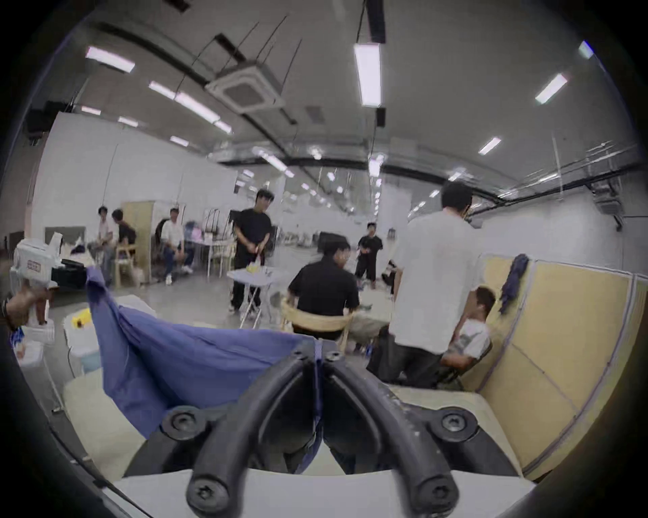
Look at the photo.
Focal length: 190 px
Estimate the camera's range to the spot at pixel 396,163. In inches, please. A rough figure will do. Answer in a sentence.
From the lens, the spot at pixel 396,163 is about 226 in away.
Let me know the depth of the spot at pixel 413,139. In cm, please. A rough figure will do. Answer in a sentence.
In camera coordinates, the spot at pixel 413,139 has a depth of 552 cm.
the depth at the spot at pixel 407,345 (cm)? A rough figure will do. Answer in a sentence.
In camera coordinates, the spot at pixel 407,345 has a depth of 88 cm.
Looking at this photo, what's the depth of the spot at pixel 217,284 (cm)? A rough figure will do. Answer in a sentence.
The z-distance from the camera to the spot at pixel 217,284 is 328 cm.
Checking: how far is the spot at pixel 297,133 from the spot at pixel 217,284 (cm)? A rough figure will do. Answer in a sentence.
The distance of the spot at pixel 297,133 from the spot at pixel 217,284 is about 664 cm.
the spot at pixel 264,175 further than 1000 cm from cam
no
